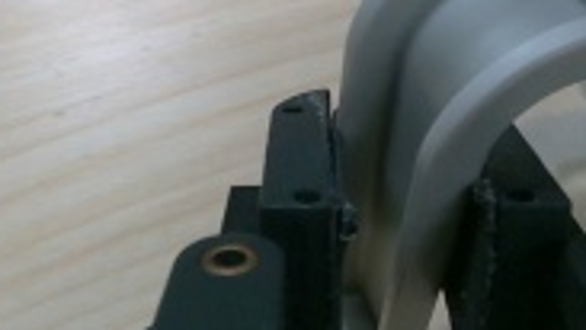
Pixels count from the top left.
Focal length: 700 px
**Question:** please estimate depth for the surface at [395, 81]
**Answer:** 0.093 m

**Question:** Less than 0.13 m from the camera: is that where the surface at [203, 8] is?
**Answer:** No

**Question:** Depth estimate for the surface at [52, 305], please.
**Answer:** 0.150 m

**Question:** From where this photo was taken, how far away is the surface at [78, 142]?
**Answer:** 0.177 m

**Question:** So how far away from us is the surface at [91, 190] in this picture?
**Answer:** 0.168 m

